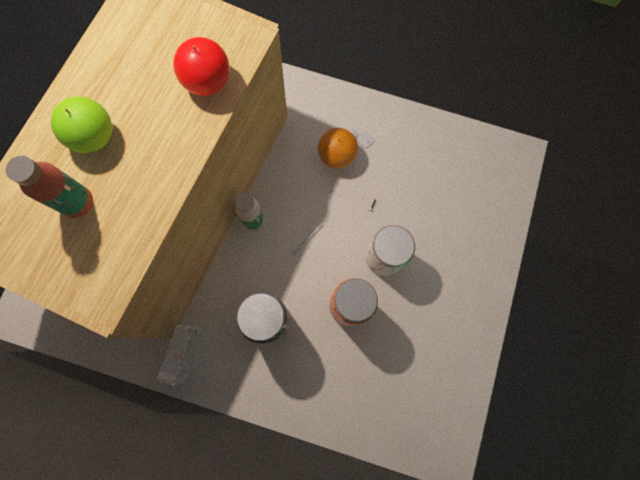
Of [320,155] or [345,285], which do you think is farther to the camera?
[320,155]

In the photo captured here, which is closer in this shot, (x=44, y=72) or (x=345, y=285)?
(x=345, y=285)

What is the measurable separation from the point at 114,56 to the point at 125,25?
0.052 metres

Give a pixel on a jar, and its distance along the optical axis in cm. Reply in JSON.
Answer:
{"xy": [353, 302], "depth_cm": 71.9}

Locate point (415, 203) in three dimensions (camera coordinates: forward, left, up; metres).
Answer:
(0.901, -0.188, 0.072)

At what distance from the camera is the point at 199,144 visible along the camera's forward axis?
2.060 ft

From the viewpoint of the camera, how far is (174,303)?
75.6 cm

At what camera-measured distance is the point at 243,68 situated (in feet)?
2.145

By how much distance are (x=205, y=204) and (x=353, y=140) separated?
0.318 meters

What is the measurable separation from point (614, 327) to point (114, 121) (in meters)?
1.818

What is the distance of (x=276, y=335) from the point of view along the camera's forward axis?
0.712 meters

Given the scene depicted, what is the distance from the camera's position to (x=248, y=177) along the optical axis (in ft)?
2.794

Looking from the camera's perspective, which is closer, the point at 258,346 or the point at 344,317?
the point at 344,317

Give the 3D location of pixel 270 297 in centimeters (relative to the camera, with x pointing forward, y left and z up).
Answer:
(70.7, 7.6, -8.9)

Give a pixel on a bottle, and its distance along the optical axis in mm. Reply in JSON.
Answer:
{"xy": [50, 186], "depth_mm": 518}

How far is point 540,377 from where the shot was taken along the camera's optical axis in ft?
5.459

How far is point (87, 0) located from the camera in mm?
1955

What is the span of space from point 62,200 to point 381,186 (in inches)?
22.18

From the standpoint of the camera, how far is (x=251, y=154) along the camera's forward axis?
2.649 ft
